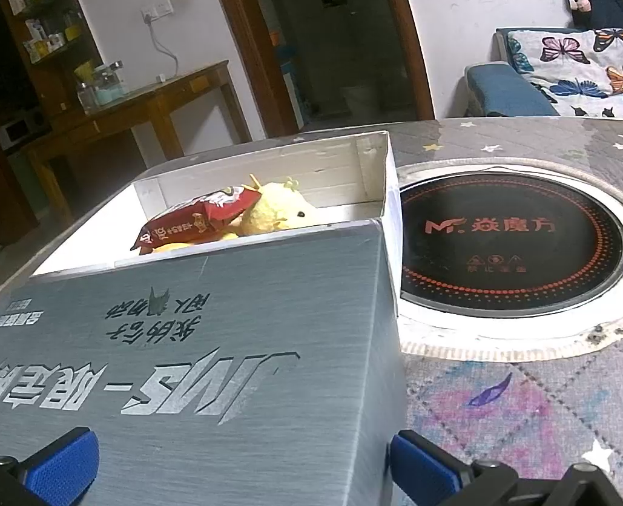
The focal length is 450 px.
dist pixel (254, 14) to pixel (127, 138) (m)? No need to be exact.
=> 1.1 m.
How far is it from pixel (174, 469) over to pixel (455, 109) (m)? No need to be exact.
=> 2.1 m.
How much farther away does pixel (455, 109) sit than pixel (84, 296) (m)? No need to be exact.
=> 1.7 m.
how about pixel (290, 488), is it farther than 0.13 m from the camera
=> No.
